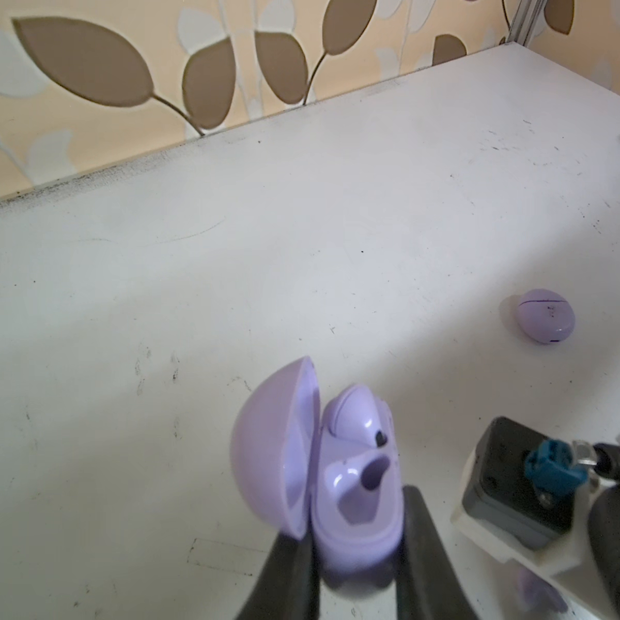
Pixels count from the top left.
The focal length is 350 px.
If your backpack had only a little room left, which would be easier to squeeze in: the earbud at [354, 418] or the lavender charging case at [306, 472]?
The earbud
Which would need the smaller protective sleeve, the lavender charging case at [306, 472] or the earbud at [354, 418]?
The earbud
